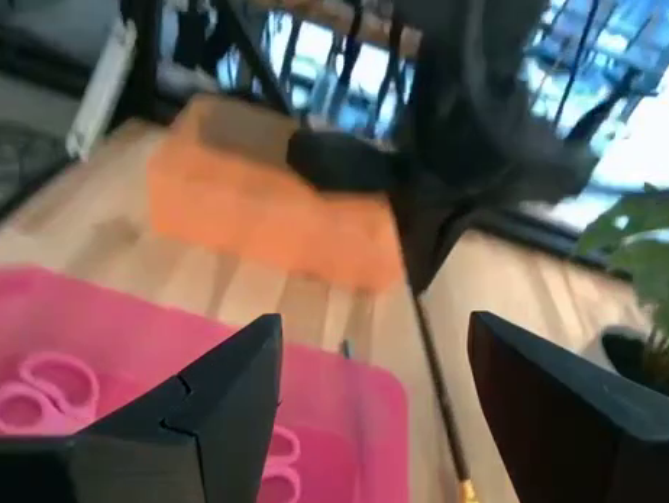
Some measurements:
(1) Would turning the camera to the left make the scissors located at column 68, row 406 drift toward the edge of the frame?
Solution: No.
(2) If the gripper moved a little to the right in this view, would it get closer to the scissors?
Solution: No.
